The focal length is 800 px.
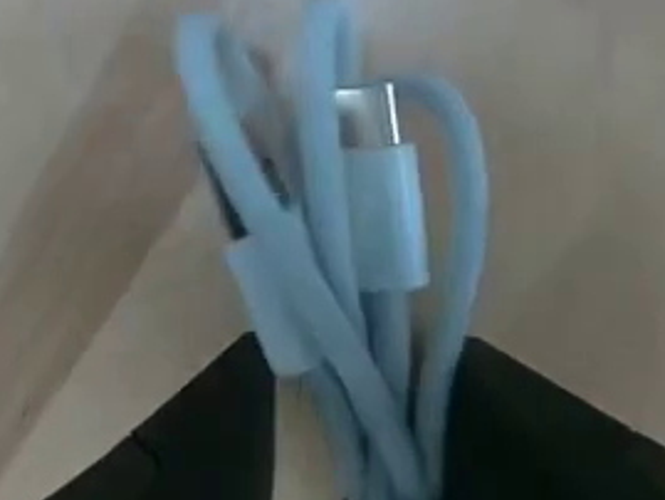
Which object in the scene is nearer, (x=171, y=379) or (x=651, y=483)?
(x=651, y=483)

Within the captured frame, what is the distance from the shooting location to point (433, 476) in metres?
0.096

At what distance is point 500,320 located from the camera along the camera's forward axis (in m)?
0.107

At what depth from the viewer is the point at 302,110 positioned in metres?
0.095

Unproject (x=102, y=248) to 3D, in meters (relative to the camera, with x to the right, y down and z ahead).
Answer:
(-0.031, 0.000, 0.108)

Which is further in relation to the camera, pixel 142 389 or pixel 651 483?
pixel 142 389

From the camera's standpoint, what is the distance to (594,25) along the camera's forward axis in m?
0.101

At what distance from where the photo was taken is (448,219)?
4.10 inches

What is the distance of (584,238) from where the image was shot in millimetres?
105

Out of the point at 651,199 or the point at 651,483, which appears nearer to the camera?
the point at 651,483

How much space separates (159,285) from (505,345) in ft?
0.154

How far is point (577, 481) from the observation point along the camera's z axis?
69 millimetres

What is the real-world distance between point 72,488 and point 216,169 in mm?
43

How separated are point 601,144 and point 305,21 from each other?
41 mm

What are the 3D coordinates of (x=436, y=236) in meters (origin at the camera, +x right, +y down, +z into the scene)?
(0.013, -0.002, 0.104)

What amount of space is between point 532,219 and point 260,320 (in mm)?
38

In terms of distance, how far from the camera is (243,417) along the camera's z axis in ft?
0.264
